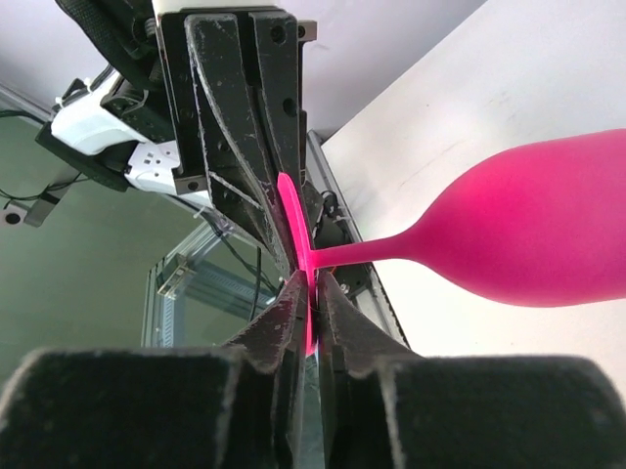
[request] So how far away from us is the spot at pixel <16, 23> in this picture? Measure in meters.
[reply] 0.558 m
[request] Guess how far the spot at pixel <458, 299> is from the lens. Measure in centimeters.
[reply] 43.7 cm
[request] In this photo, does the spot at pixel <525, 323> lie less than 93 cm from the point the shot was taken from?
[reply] Yes
